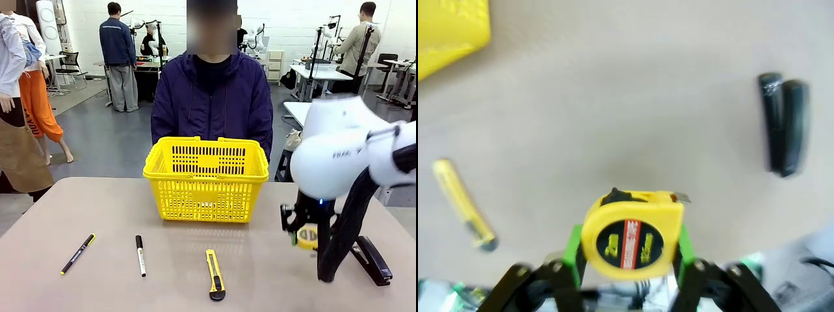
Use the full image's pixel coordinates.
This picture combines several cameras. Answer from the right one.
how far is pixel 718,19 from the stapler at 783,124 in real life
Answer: Roughly 12.6 centimeters.
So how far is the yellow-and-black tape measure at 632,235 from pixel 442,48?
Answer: Roughly 19.3 centimeters.
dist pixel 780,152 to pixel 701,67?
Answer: Roughly 12.7 centimeters.
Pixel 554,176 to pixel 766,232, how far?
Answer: Roughly 30.2 centimeters.
